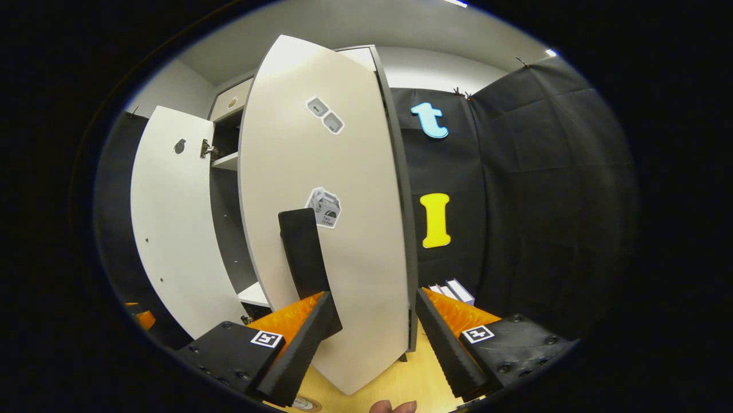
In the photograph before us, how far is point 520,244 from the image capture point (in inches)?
26.66

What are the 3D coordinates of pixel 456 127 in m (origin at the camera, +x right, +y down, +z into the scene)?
(0.523, -0.559, 0.897)

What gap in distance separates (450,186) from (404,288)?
0.755 metres

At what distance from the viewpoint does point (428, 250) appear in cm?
93.8

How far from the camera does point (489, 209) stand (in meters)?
0.894

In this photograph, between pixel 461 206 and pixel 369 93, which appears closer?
pixel 369 93

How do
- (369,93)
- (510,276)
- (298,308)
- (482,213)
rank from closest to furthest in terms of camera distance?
(298,308) < (369,93) < (510,276) < (482,213)

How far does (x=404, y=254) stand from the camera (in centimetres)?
34.2

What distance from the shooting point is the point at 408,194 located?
330 millimetres

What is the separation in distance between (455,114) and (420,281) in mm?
1156

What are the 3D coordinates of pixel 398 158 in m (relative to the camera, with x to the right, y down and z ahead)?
(0.057, -0.109, 0.322)

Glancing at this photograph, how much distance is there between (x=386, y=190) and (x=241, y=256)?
499 millimetres

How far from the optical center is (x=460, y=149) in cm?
90.2

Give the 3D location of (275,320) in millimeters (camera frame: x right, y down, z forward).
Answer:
(-59, 80, 87)

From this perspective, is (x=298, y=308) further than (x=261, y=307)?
No

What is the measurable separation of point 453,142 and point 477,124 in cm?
25.5

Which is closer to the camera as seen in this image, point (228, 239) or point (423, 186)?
point (228, 239)

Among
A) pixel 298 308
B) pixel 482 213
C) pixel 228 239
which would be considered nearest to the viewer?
pixel 298 308

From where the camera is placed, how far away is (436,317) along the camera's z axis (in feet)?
0.295

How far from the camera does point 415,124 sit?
0.880m

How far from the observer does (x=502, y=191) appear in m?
0.787

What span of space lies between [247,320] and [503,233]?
1.208 metres

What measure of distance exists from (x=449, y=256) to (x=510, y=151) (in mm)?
734
